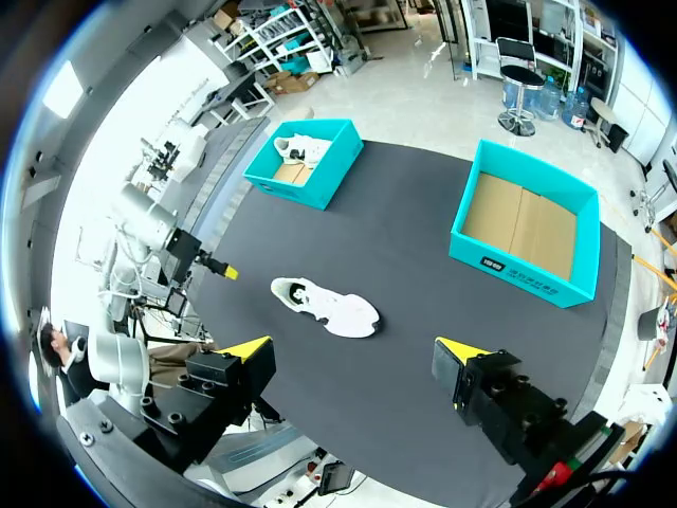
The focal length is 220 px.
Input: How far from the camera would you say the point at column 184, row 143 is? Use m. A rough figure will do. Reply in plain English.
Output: Looking through the camera, the point at column 184, row 143 is about 1.5 m away.
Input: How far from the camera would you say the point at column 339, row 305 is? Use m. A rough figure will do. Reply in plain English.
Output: Looking through the camera, the point at column 339, row 305 is about 0.6 m away.
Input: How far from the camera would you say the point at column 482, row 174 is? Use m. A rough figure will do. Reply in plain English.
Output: Looking through the camera, the point at column 482, row 174 is about 0.6 m away.
